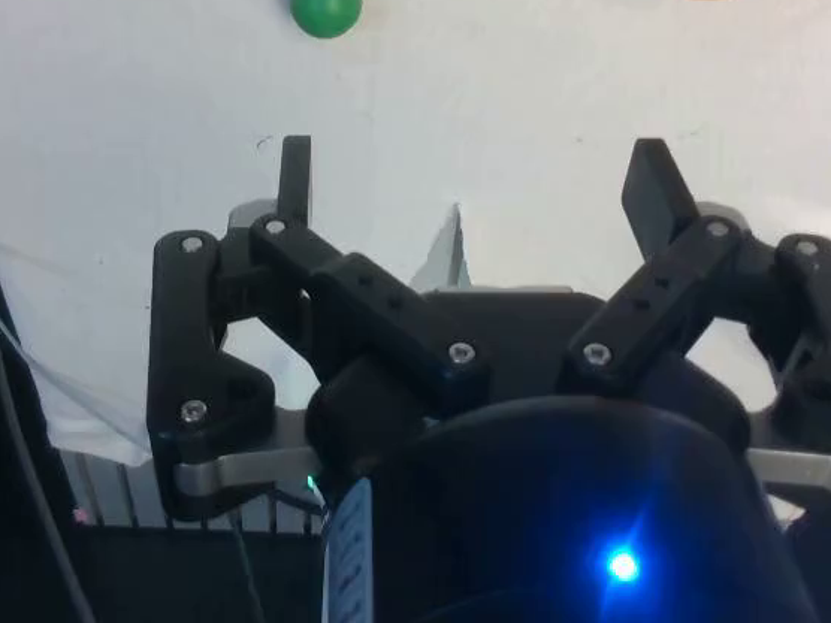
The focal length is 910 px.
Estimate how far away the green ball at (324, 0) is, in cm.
53.3
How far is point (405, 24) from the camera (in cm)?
58.0
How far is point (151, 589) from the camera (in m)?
1.022
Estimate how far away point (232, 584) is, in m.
1.020
